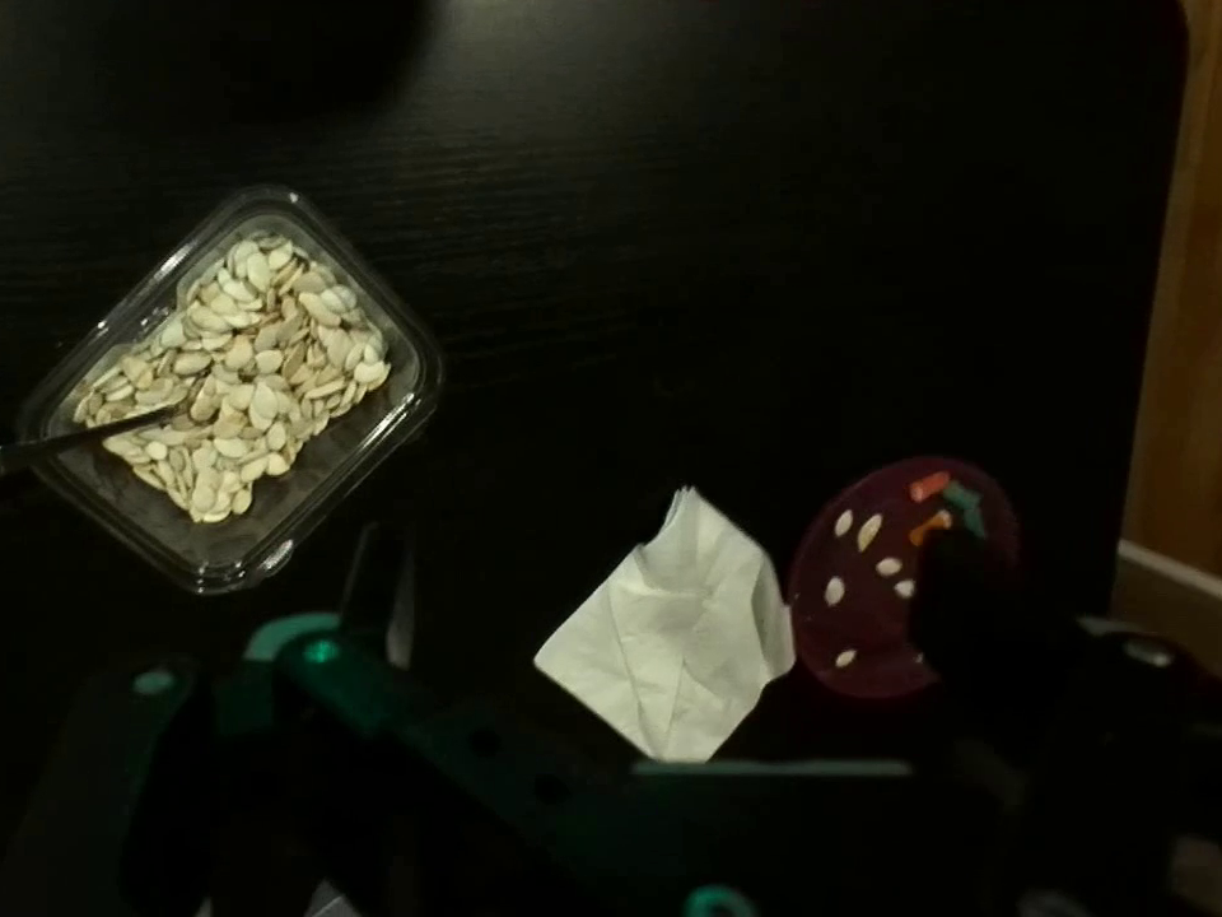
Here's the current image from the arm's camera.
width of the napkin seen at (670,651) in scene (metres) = 0.15
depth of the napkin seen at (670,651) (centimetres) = 60
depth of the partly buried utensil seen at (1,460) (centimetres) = 49
